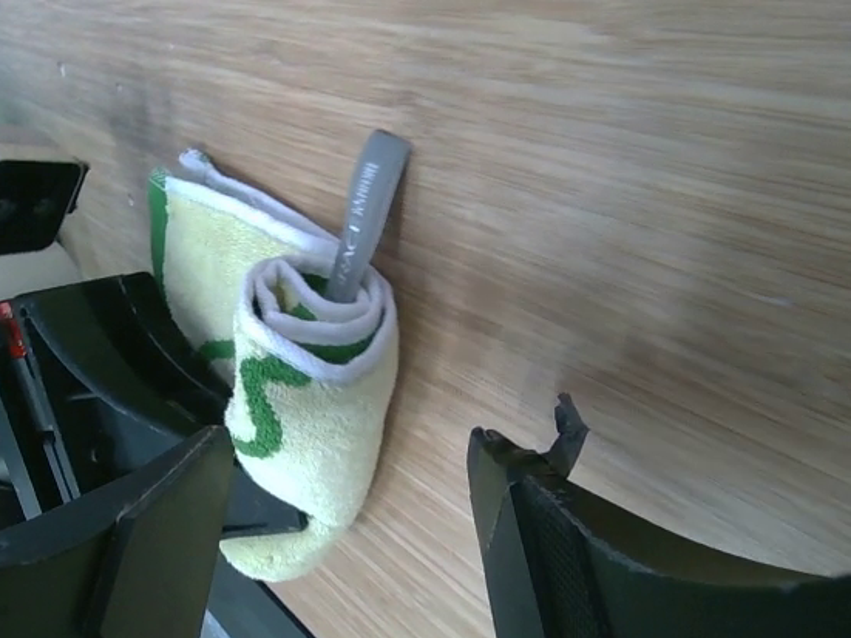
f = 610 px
depth of the grey tag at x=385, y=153
I need it in centimetres.

15.6 centimetres

I need the approach-axis distance from the fingertips to the towel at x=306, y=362. I need it in centimetres.

1.8 centimetres

Compared with the jaws, is the towel on the left or the right?

left

